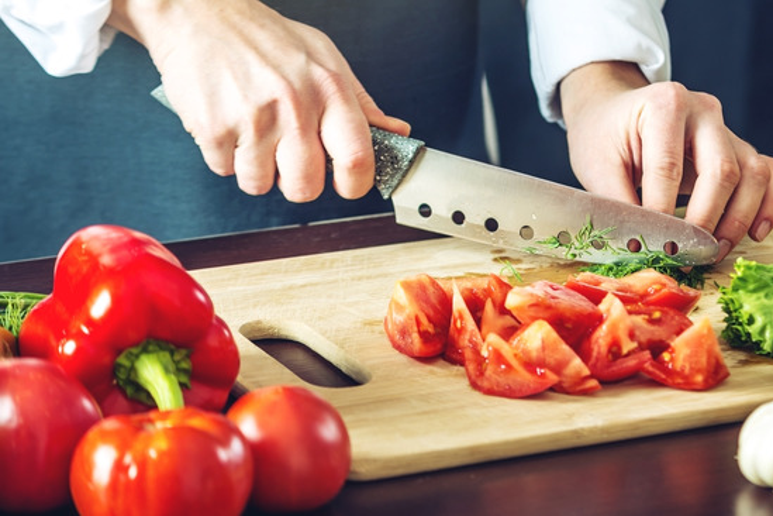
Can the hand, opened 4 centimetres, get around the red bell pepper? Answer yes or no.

No

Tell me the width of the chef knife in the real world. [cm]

3.9 centimetres

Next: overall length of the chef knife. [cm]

31.0 centimetres

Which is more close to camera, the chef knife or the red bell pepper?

The red bell pepper

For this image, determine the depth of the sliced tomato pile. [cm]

88.5 centimetres

